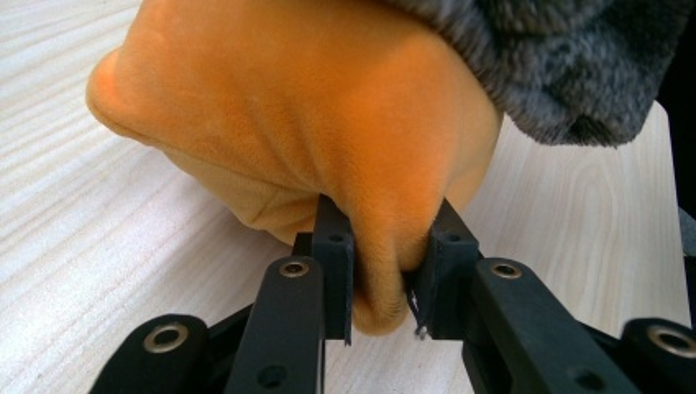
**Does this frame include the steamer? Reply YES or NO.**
NO.

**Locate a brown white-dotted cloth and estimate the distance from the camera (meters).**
No brown white-dotted cloth visible.

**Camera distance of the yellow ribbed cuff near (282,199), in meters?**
Can't see any yellow ribbed cuff.

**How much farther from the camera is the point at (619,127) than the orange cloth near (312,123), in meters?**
About 0.036 m.

